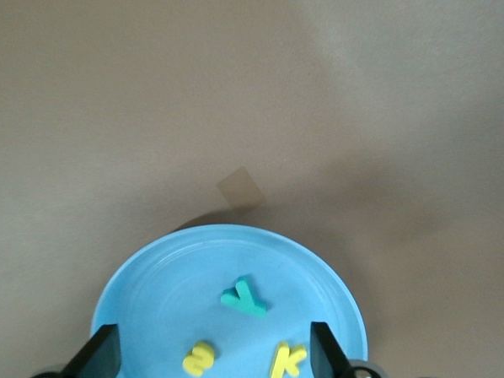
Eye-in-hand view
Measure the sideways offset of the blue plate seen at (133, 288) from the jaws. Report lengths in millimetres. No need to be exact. left 65
